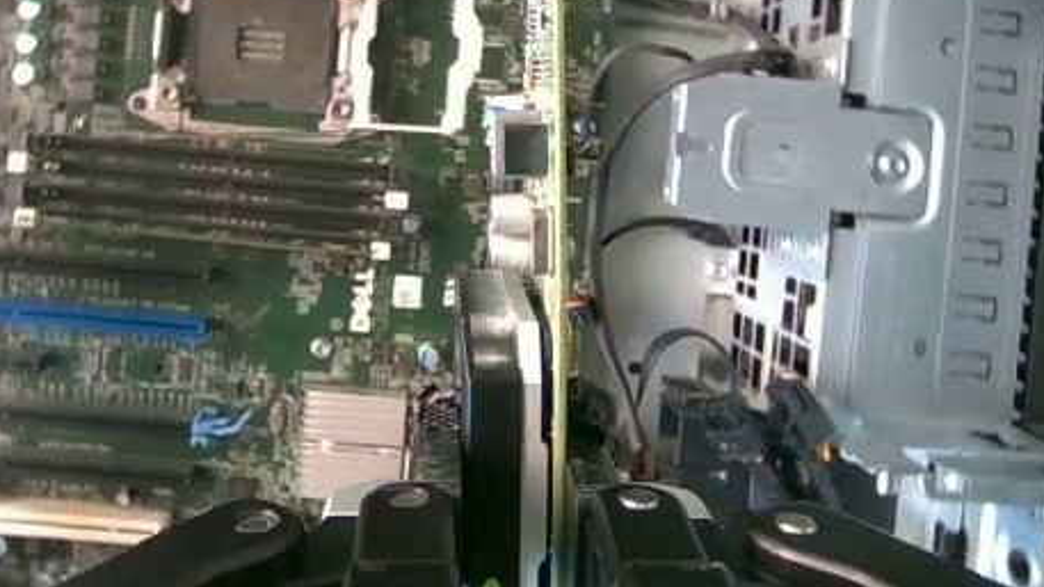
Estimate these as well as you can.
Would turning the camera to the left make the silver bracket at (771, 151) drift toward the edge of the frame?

yes

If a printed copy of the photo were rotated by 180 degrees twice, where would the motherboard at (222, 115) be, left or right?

left

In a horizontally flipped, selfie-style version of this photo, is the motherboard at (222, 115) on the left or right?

right

